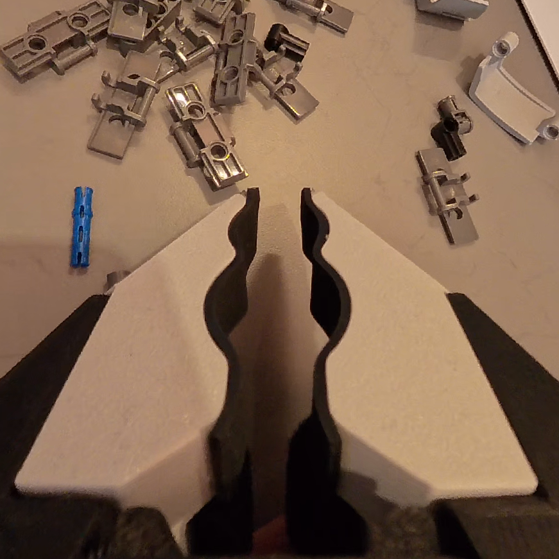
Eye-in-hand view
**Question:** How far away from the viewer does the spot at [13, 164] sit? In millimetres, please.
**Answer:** 152 millimetres

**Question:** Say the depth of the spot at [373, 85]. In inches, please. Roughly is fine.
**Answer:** 8 inches

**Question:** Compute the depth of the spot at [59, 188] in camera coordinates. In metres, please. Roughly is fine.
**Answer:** 0.15 metres

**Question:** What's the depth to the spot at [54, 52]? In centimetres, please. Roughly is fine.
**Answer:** 16 centimetres

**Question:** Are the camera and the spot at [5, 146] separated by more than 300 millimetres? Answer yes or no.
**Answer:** no

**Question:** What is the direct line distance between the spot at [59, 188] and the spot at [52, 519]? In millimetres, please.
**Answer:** 114 millimetres

